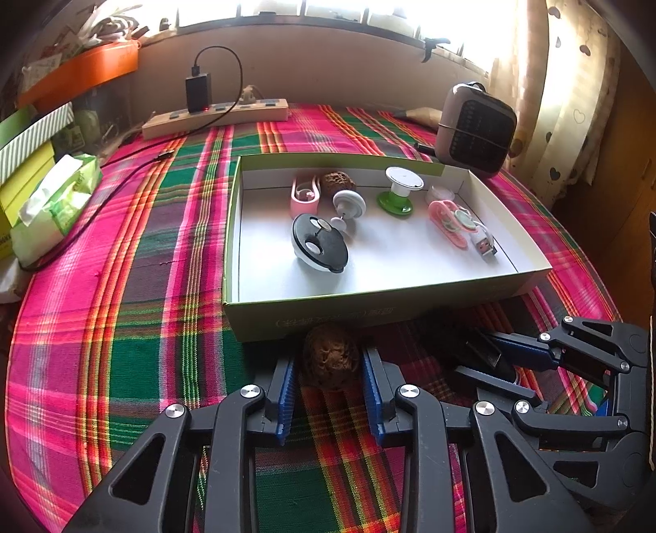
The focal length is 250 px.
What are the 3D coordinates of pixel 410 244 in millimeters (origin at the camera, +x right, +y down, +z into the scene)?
(64, -26, 187)

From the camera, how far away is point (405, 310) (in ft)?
0.425

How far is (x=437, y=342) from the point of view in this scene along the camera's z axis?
0.409ft

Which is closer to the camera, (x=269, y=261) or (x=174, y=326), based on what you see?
(x=174, y=326)

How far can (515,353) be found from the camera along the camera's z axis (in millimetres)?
111

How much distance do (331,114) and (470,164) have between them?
270mm

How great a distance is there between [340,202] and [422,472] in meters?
0.172

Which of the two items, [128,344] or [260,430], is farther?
[128,344]

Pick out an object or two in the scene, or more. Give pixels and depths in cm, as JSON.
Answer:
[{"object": "shallow green box", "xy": [369, 315], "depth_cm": 12.5}, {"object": "wrinkled brown walnut", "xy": [331, 361], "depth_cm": 9.9}]

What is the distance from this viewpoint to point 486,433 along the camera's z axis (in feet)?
0.170

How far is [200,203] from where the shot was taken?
7.59 inches

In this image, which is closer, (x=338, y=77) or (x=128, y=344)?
(x=128, y=344)

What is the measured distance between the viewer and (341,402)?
0.113 meters

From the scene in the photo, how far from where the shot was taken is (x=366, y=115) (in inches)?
17.40

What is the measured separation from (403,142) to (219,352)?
0.394 meters

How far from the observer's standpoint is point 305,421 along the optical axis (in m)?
0.105

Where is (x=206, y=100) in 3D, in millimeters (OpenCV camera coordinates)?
(-199, -292, 302)

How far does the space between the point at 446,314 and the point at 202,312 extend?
0.464 feet
